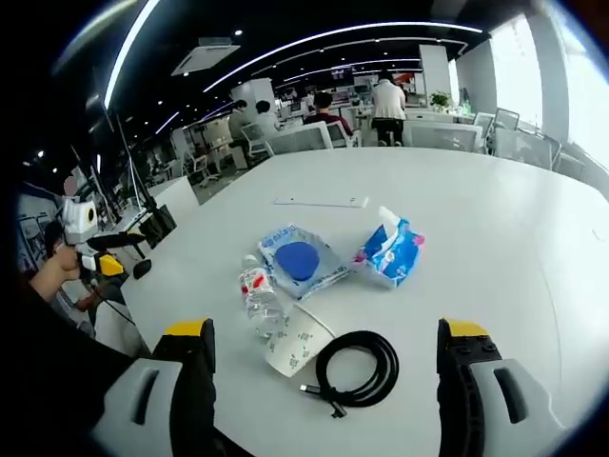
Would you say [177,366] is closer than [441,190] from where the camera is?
Yes

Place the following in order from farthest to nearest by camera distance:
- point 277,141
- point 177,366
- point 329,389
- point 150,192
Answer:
1. point 150,192
2. point 277,141
3. point 177,366
4. point 329,389

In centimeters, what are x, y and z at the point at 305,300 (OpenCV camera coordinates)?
(-2.6, 11.8, 33.4)

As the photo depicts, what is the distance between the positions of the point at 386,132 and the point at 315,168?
2.052 metres

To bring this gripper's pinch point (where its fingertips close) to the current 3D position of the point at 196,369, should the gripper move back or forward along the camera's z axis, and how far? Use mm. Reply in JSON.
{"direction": "back", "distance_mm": 72}

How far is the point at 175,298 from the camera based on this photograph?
389 mm

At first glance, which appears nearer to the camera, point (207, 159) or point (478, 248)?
point (478, 248)

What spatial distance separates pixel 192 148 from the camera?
432.6 cm

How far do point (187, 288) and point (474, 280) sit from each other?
2.045ft

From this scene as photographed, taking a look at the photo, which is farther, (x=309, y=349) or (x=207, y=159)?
(x=207, y=159)

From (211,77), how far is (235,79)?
71.6 centimetres

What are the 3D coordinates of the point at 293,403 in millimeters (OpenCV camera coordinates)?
(-37, 229, 195)

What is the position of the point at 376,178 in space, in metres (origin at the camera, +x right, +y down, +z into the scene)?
(0.190, -0.183, 0.658)

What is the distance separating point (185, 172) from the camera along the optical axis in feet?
13.136

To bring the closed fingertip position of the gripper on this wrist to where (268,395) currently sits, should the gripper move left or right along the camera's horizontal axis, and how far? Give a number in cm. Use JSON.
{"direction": "left", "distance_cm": 8.4}

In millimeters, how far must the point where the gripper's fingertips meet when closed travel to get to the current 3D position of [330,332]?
128

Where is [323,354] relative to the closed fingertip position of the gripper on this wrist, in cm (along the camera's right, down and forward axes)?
(-0.8, 11.0, 10.8)

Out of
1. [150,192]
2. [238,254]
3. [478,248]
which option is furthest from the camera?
[150,192]

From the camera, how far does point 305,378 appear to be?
22.5 cm

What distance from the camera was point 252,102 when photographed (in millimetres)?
3985

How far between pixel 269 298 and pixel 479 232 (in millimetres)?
456

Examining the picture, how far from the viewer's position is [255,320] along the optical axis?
11.15 inches

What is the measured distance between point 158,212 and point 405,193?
3.984ft

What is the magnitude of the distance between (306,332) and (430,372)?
0.581ft

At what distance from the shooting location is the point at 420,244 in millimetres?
350

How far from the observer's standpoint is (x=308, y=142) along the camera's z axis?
1.183 metres

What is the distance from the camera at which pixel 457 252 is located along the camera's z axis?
33.4 centimetres
